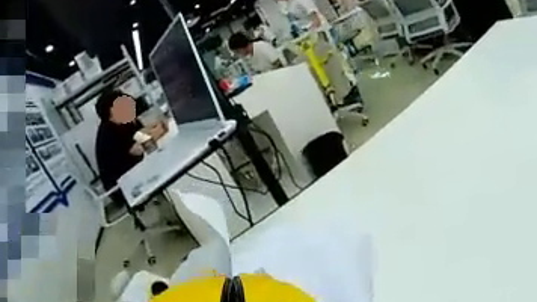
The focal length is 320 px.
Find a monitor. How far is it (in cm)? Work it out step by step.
Position in the image: (177, 64)
Endpoints: (164, 34), (202, 120)
Size in pixels = sqrt((202 - 164)^2 + (120 - 34)^2) = 94 px
True size: about 22.4 cm
Depth = focal length * true size / size in pixels = 320 * 22.4 / 94 = 76.3 cm
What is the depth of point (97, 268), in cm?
262.5
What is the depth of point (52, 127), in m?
3.889
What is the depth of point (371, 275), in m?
0.292
